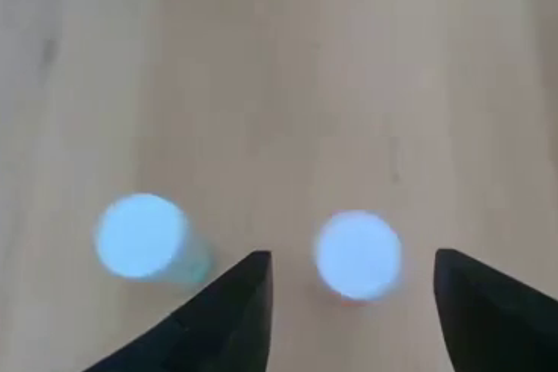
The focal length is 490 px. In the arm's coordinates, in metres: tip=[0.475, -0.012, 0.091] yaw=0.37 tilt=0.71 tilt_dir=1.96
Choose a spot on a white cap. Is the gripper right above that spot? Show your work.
White cap: at (358, 243)
Going straight down, the gripper lands at: (354, 295)
Gap right in the image ≈ 0.002 m
Gap up in the image ≈ 0.015 m
Image right, in the arm's axes = (cos(yaw), sin(yaw)) = (cos(0.37), sin(0.37)) = (0.932, 0.362)
Image up, in the arm's axes = (-sin(yaw), cos(yaw)) = (-0.362, 0.932)
Move = gap right · image right + gap up · image up = 0.002 · (0.932, 0.362) + 0.015 · (-0.362, 0.932) = (-0.004, 0.015) m
Goal = tip + move = (0.475, -0.012) + (-0.004, 0.015) = (0.471, 0.003) m
Length of the move = √((-0.004)² + 0.015²) = 0.016 m
Lined up (within 0.02 m)? 0.016 < 0.02, so yes
